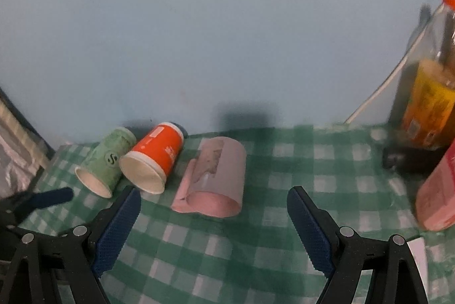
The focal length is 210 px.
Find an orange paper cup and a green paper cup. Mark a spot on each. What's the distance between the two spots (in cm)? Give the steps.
Orange paper cup: pixel (156, 157), depth ≈ 30.0 cm
Green paper cup: pixel (106, 160), depth ≈ 32.8 cm
Offset in the image plane ≈ 10.5 cm
Depth offset = 32.8 - 30.0 = 2.8 cm
Distance = sqrt(offset in the image plane^2 + depth offset^2) = sqrt(10.5^2 + 2.8^2) = 10.9 cm
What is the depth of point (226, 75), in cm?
30.1
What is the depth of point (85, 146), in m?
0.487
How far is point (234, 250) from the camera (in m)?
0.235
